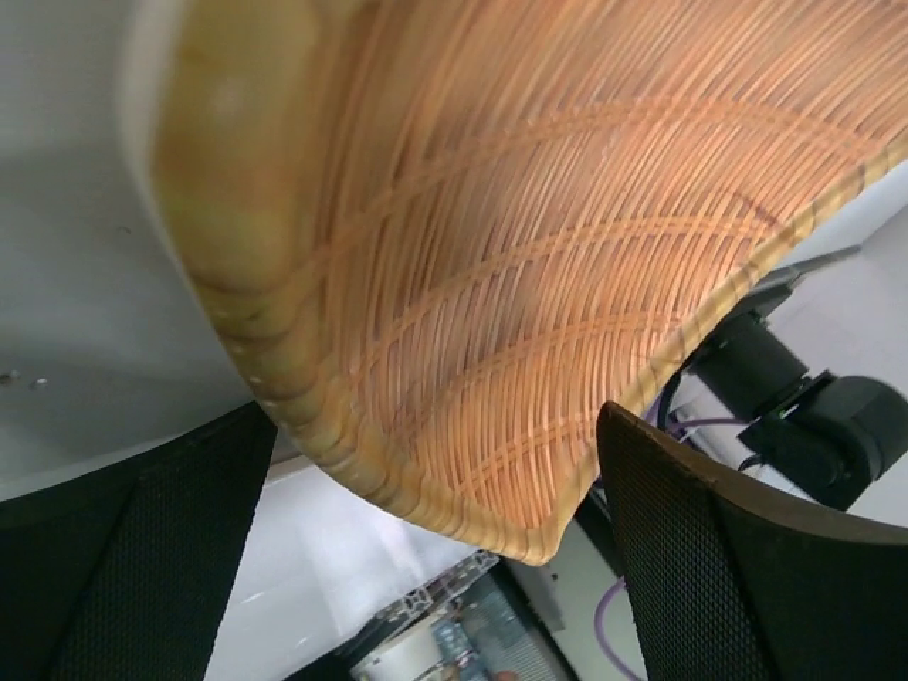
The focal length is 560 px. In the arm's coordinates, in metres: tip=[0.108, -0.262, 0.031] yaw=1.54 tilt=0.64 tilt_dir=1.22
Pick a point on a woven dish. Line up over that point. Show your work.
Woven dish: at (461, 223)
Where the gripper would land: (428, 404)
Offset right in the picture ~ 0.020 m
Offset up in the picture ~ 0.047 m
Picture right, in the arm's axes = (cos(yaw), sin(yaw)) = (cos(1.54), sin(1.54)) = (0.031, 1.000)
Picture up, in the arm's axes = (-sin(yaw), cos(yaw)) = (-1.000, 0.031)
Move = offset right * picture right + offset up * picture up = 0.020 * (0.031, 1.000) + 0.047 * (-1.000, 0.031) = (-0.046, 0.021) m
Target = tip + move = (0.108, -0.262) + (-0.046, 0.021) = (0.062, -0.241) m
Distance to move = sqrt((-0.046)**2 + 0.021**2) = 0.051 m
Lined up before the move (within 0.02 m)? 0.051 >= 0.02, so no
